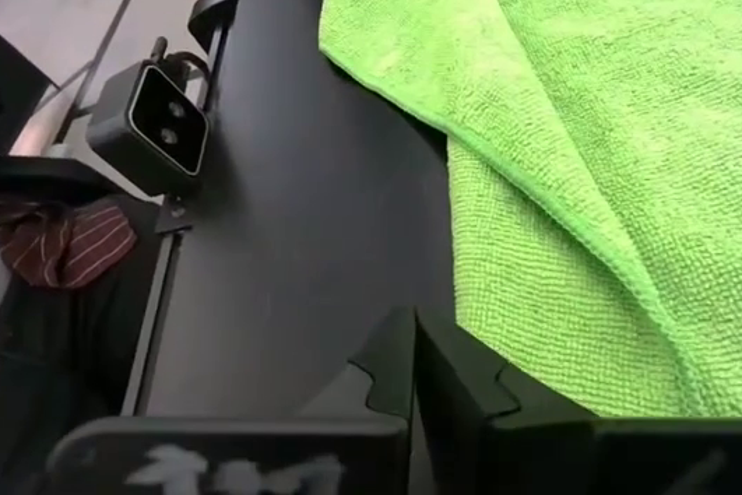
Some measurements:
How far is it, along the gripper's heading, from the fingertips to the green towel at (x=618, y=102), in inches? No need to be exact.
about 3 inches
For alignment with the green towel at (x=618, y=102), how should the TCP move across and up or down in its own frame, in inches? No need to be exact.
3 inches to the right and 2 inches up
